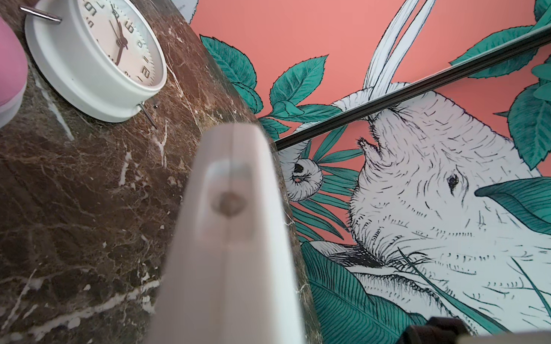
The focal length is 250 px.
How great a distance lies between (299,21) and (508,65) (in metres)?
0.706

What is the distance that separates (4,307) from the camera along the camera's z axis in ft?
0.396

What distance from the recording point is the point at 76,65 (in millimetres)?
171

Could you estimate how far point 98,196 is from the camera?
193mm

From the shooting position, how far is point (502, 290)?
720 millimetres

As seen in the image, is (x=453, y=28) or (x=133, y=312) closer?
(x=133, y=312)

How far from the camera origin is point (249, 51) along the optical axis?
2.187ft

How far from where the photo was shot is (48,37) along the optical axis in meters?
0.163

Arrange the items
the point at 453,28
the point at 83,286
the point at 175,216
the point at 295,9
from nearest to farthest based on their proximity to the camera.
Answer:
the point at 83,286 < the point at 175,216 < the point at 295,9 < the point at 453,28

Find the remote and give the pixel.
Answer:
(231, 252)

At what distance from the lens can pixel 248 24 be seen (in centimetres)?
60.2

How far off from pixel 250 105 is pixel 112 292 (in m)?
0.718

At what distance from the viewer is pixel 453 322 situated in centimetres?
14.9

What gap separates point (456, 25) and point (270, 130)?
61.4cm

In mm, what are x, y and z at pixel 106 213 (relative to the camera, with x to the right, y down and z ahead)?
(-143, 33, 197)

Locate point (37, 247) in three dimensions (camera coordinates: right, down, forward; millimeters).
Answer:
(-151, 45, 142)

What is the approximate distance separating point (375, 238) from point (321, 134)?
39.5cm

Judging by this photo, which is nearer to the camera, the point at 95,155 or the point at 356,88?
the point at 95,155
